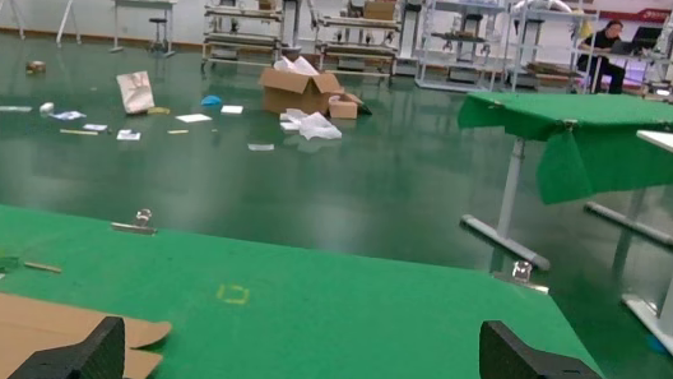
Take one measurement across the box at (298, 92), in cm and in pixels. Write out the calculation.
Physical size ~ 58.4 cm
Endpoints: (264, 89), (332, 95)
Size in the image = sqrt((332 - 264)**2 + (95 - 89)**2) = 68 px
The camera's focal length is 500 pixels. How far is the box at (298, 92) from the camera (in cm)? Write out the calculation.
Depth = focal length * physical size / size in the image = 500 * 58.4 / 68 = 429.4 cm
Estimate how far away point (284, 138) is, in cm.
377.8
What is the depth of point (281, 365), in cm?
54.0
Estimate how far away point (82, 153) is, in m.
3.180
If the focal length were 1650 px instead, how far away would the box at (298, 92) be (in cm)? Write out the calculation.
Depth = focal length * physical size / size in the image = 1650 * 58.4 / 68 = 1417.1 cm
